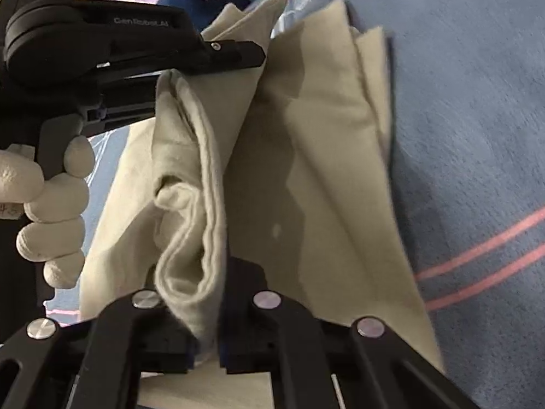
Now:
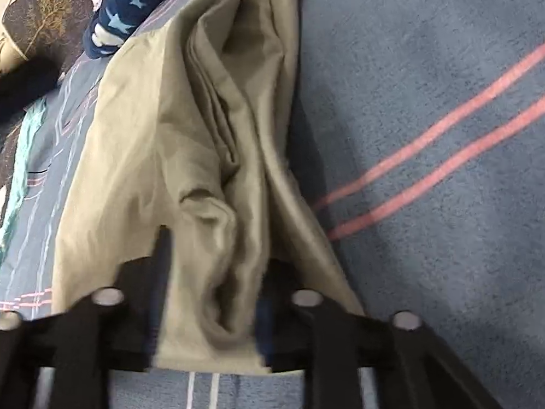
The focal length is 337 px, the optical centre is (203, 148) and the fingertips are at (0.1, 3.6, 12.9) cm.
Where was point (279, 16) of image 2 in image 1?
[372, 86]
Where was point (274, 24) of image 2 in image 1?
[367, 93]
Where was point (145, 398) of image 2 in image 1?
out of view
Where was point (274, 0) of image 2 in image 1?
[366, 68]
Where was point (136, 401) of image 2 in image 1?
out of view
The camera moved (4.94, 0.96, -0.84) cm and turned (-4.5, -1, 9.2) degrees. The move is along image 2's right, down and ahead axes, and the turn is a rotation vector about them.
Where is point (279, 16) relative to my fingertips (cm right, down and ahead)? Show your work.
Match in image 1: (372, 86)
Lens distortion: too large to triangulate
Depth ≈ 17.5 cm
Right of the camera ≈ 4.3 cm
Down from the camera ≈ -7.4 cm
Offset = (right, down, depth) − fingertips = (4.3, -7.4, 17.5) − (0.1, 3.6, 12.9) = (4.2, -11.0, 4.6) cm
Between the fingers? no
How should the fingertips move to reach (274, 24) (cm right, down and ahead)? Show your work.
Match in image 1: (367, 93)
Lens distortion: too large to triangulate
Depth ≈ 17.5 cm
Right of the camera ≈ 4.0 cm
Down from the camera ≈ -6.9 cm
Offset = (right, down, depth) − fingertips = (4.0, -6.9, 17.5) − (0.1, 3.6, 12.9) = (3.9, -10.5, 4.6) cm
Between the fingers? no
